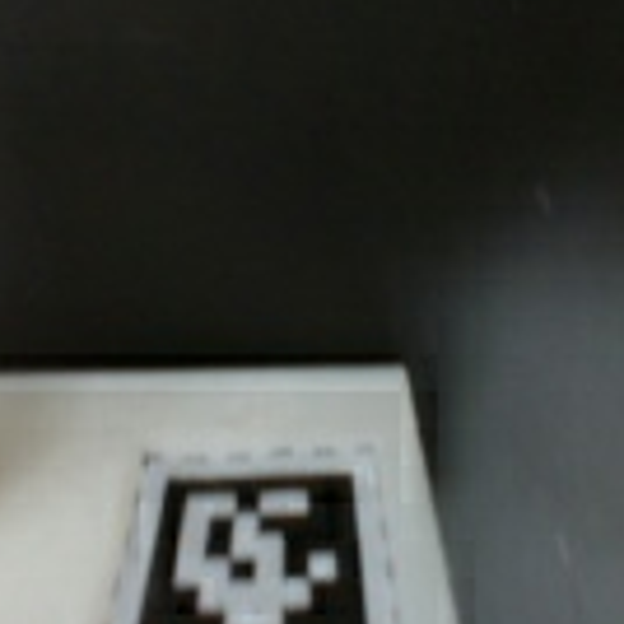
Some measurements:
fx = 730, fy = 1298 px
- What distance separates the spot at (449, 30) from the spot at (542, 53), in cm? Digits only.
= 1.1
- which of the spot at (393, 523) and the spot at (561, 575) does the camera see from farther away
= spot at (561, 575)
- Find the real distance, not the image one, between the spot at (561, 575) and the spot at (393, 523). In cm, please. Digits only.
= 4.2
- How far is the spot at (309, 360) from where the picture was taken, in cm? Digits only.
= 9.7
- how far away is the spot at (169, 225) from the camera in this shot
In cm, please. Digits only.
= 9.4
